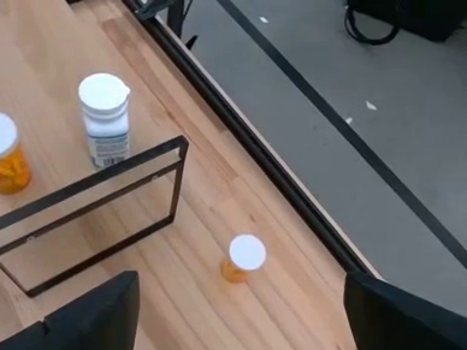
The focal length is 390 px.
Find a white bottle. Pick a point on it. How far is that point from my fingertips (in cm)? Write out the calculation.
Where the fingertips would meet: pixel (247, 286), depth ~ 10.9 cm
White bottle: pixel (105, 92), depth ~ 31.9 cm
Ahead = object depth - fingertip depth = 31.9 - 10.9 = 21.0 cm
Right of the fingertips ~ -9.6 cm
Down from the fingertips ~ -12.3 cm
Distance = sqrt(ahead**2 + right**2 + down**2) = sqrt(21.0**2 + (-9.6)**2 + (-12.3)**2) = 26.2 cm
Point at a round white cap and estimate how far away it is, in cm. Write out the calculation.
Pixel: (246, 247)
Edge pixels: (229, 252), (265, 252)
Span in pixels = 265 - 229 = 36 px
Actual span ~ 4.4 cm
Depth = focal length * actual span / span in pixels = 390 * 4.4 / 36 = 47.7 cm
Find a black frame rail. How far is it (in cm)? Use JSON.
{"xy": [177, 143], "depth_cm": 37.1}
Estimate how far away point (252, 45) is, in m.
1.95
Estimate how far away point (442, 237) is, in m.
1.62
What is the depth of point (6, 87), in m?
0.41
